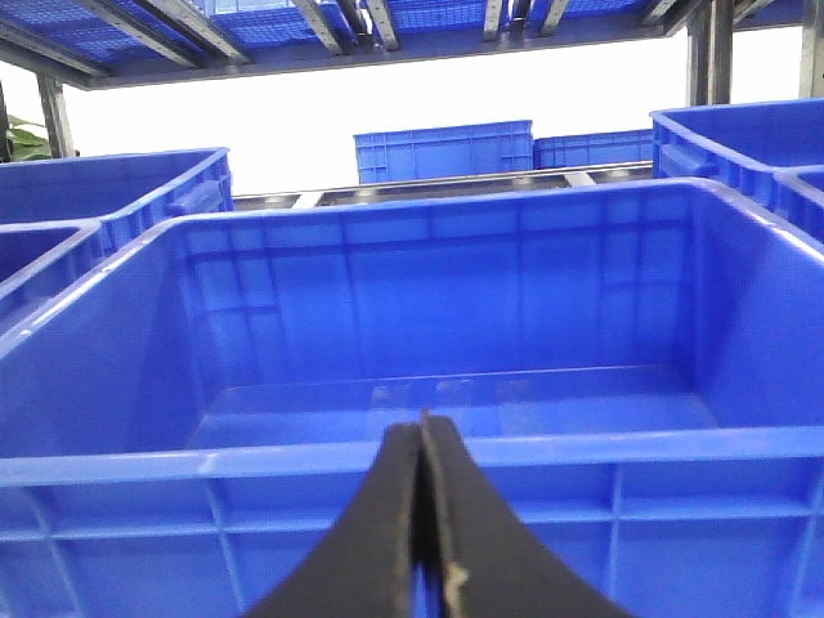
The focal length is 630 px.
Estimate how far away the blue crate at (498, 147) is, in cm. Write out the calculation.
Actual size: about 42.2 cm
Edges: (359, 159), (532, 144)
Size in pixels = sqrt((532 - 359)^2 + (159 - 144)^2) = 174 px
Distance = focal length * actual size / size in pixels = 630 * 42.2 / 174 = 152.8 cm
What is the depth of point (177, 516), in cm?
22.8
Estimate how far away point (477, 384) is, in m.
0.542
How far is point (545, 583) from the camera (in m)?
0.066
